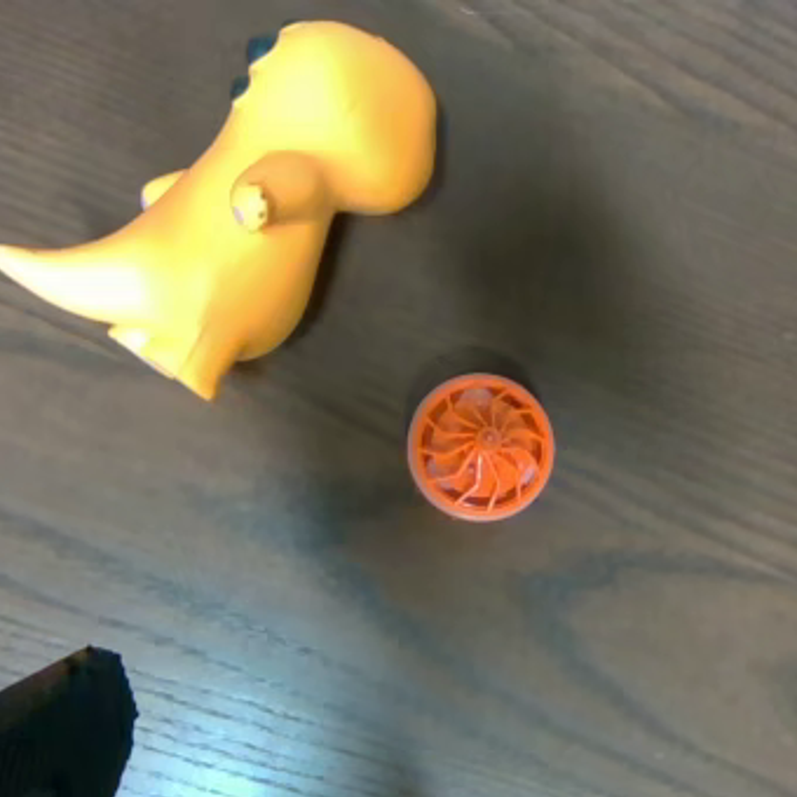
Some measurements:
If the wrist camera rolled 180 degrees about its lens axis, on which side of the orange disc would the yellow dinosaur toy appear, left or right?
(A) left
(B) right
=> (B)
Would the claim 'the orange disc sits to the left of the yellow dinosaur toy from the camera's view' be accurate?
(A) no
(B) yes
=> (A)
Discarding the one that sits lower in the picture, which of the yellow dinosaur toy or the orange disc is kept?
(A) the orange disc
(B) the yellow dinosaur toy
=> (B)
